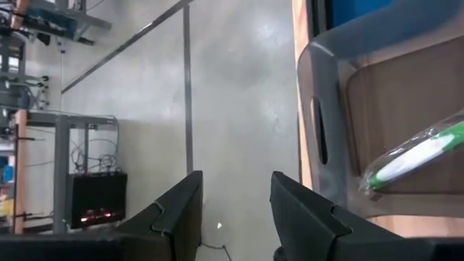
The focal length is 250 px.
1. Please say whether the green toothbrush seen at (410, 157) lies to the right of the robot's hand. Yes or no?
Yes.
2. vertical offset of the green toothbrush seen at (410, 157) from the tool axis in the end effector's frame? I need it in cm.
Move 2.6 centimeters down.
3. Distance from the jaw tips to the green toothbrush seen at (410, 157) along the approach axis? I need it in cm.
Looks like 8.9 centimeters.
